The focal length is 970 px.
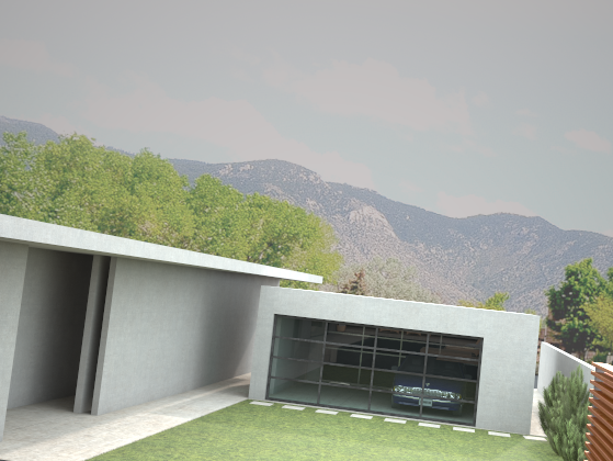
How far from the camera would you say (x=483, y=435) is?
21.8m

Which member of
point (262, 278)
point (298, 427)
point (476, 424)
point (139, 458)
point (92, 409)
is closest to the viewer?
point (139, 458)

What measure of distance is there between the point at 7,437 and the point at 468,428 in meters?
11.5

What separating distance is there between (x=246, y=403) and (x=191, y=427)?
4.85 m

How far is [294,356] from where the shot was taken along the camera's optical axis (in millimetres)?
23972

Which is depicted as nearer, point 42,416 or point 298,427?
point 42,416

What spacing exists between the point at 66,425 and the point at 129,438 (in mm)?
1378

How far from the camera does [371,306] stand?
23.6 meters

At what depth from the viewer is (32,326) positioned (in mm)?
18605

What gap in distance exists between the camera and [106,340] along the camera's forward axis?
18.4 meters

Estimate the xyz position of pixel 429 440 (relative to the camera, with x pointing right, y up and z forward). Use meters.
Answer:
(2.52, -4.30, 19.95)

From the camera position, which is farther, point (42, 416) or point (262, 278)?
point (262, 278)

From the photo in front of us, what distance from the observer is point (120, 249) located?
14477 mm

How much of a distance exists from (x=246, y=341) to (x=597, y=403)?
2146 centimetres

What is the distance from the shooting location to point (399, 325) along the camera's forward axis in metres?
23.5

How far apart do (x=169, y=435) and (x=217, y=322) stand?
922 centimetres

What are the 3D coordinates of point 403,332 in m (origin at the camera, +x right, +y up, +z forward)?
(2.35, -2.46, 23.57)

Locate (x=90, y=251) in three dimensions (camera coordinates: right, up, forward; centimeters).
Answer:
(-345, -34, 1559)

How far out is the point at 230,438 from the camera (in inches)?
686

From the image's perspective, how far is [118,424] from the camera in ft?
57.7

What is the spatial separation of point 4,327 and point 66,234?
2.64 meters

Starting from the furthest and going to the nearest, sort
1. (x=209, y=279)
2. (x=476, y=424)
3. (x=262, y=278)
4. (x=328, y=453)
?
(x=262, y=278), (x=209, y=279), (x=476, y=424), (x=328, y=453)

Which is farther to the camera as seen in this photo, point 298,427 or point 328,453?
point 298,427
